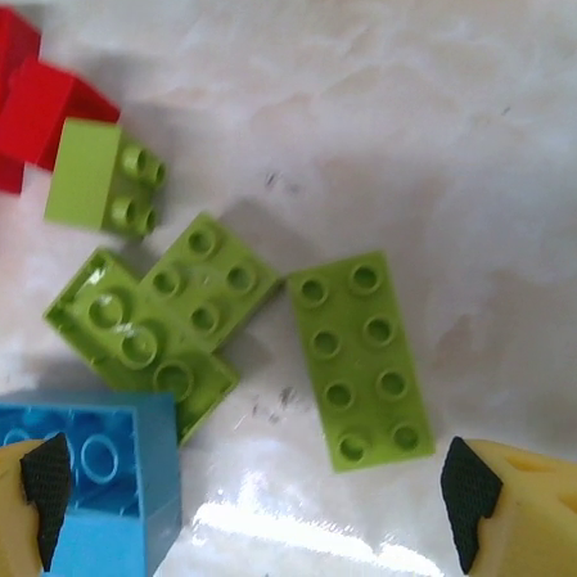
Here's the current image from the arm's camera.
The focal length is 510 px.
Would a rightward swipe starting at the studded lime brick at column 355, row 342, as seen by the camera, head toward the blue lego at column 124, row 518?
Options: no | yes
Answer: no
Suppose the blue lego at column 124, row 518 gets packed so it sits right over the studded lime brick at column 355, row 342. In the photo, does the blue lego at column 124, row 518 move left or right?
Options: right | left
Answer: right
